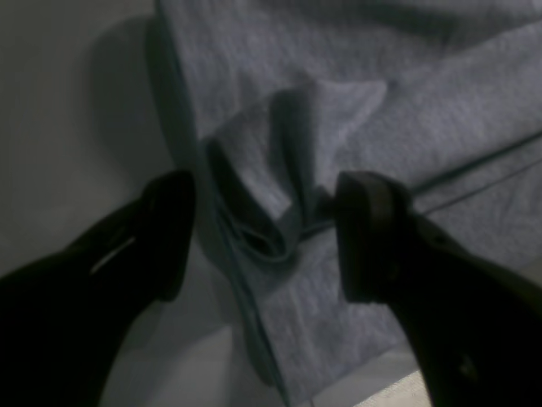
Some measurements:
(1) Camera-to-pixel (85, 73) range?
Solution: 13.0 cm
(2) How much distance separates the camera from pixel (117, 91)?
Solution: 13.5 cm
(3) What distance is pixel (129, 65) from the camera at?
Solution: 13.5 cm
(4) how about pixel (228, 276), is it farther than 24 cm from the camera
True or false?
Solution: false
(5) What distance separates pixel (9, 185) from the camera?
Solution: 12.5 cm
